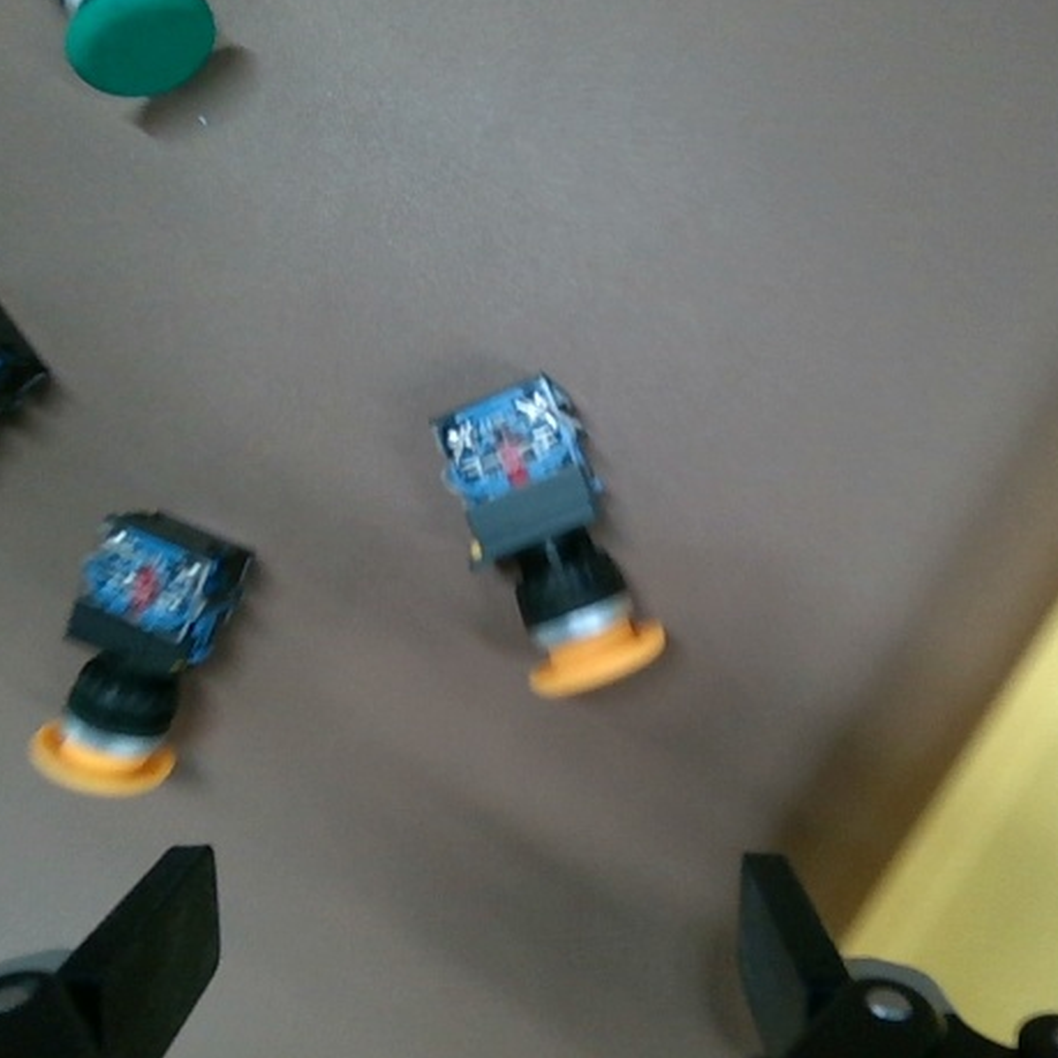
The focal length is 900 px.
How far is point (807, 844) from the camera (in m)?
0.265
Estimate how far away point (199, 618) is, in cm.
24.9
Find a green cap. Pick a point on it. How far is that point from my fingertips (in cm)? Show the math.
Where the fingertips would meet: at (486, 872), depth ≈ 16.4 cm
Green cap: at (137, 42), depth ≈ 22.8 cm
Forward = object depth - fingertip depth = 22.8 - 16.4 = 6.4 cm
Right of the fingertips ≈ -9.5 cm
Down from the fingertips ≈ -19.0 cm
Distance = sqrt(forward^2 + right^2 + down^2) = sqrt(6.4^2 + (-9.5)^2 + (-19.0)^2) = 22.2 cm
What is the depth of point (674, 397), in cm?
25.1
